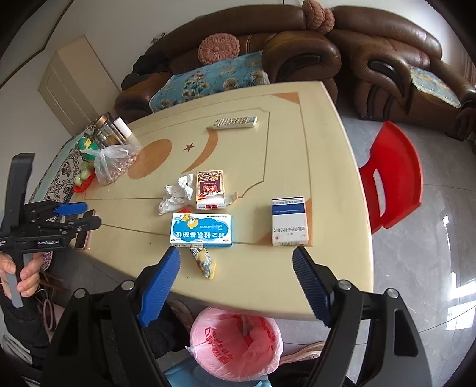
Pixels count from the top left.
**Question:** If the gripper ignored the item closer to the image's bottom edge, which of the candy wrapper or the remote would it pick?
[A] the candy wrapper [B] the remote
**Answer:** B

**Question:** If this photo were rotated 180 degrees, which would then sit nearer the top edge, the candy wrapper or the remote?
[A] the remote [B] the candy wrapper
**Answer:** B

